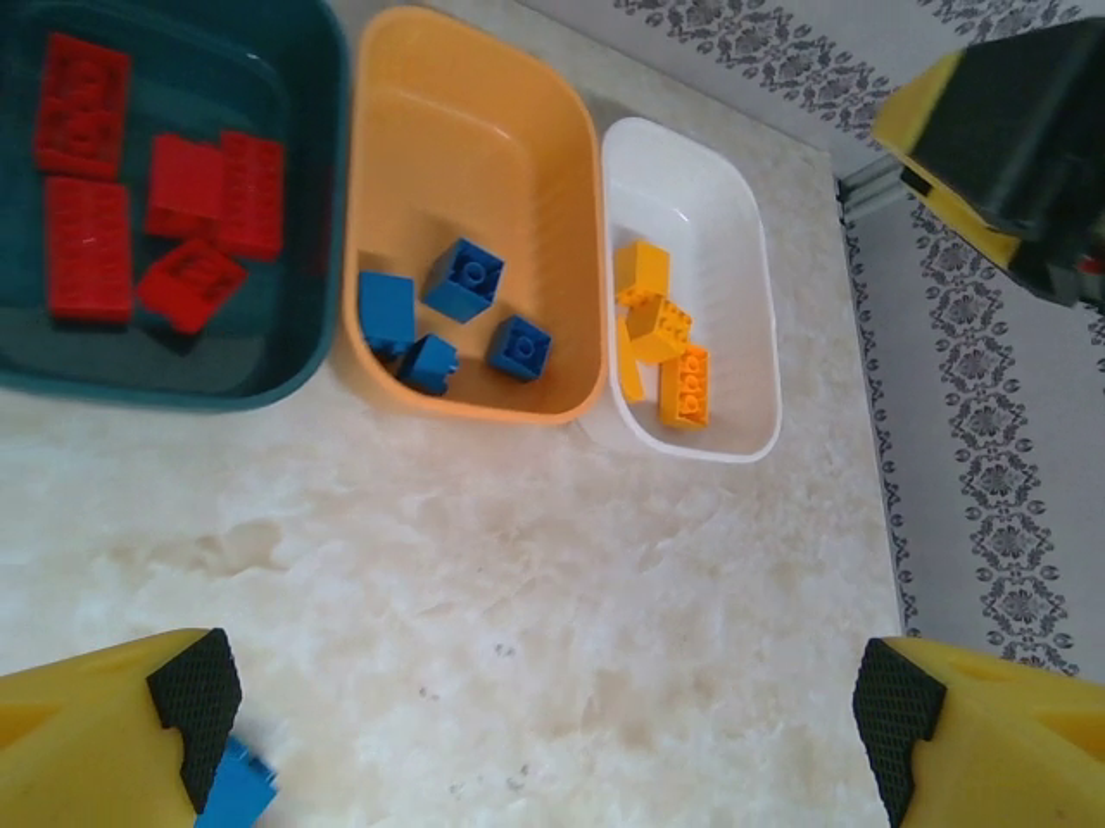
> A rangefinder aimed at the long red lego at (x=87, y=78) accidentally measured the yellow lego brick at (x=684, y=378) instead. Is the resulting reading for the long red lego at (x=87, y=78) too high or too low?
Too high.
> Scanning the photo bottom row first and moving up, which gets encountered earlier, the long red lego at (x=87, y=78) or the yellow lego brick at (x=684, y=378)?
The yellow lego brick.
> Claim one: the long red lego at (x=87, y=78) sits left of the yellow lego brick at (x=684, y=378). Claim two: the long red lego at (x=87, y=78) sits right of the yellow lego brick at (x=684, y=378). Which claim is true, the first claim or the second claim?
The first claim.
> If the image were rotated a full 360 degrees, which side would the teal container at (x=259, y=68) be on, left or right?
Left.
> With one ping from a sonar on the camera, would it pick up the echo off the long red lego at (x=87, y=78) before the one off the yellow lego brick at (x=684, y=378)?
Yes.
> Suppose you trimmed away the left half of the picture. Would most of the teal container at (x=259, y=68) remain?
No.
